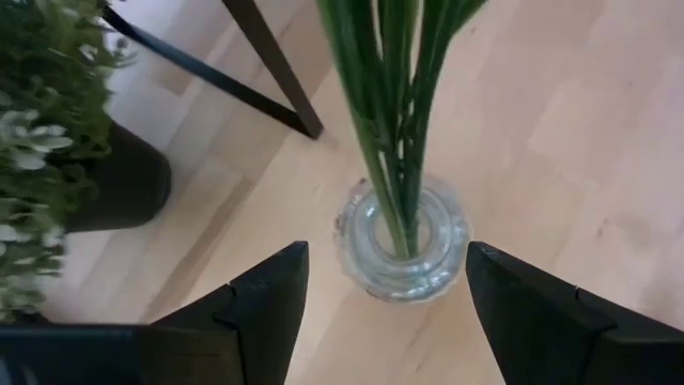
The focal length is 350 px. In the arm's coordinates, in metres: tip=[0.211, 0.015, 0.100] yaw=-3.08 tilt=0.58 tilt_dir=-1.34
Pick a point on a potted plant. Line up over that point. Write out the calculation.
Potted plant: pixel (404, 272)
Going straight down, the gripper lands at: (381, 264)
Offset right in the picture ≈ 0.009 m
Offset up in the picture ≈ -0.006 m
Picture right, in the arm's axes = (cos(yaw), sin(yaw)) = (cos(-3.08), sin(-3.08)) = (-0.998, -0.062)
Picture up, in the arm's axes = (-sin(yaw), cos(yaw)) = (0.062, -0.998)
Move = offset right × picture right + offset up × picture up = 0.009 × (-0.998, -0.062) + (-0.006) × (0.062, -0.998) = (-0.009, 0.005) m
Goal = tip + move = (0.211, 0.015) + (-0.009, 0.005) = (0.202, 0.020) m
Distance to move = √((-0.009)² + 0.005²) = 0.010 m
Already lined up (within 0.02 m)? 0.010 < 0.02, so yes
